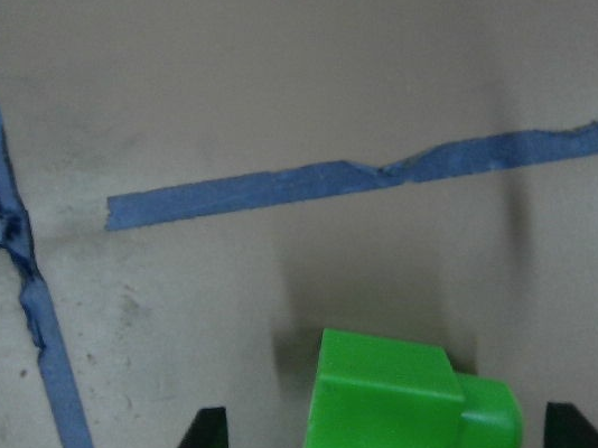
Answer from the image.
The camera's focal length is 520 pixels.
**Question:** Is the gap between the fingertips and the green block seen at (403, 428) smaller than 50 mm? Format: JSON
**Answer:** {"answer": true}

